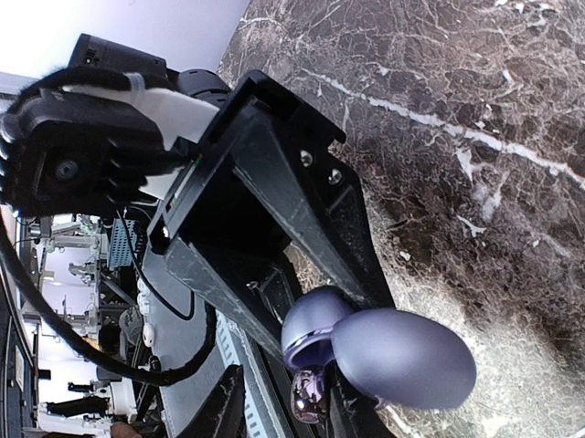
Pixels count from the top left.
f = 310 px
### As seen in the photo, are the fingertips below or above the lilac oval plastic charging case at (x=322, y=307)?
below

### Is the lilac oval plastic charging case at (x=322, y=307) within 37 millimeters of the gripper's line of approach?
yes

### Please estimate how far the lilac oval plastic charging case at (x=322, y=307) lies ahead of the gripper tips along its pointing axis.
9 millimeters

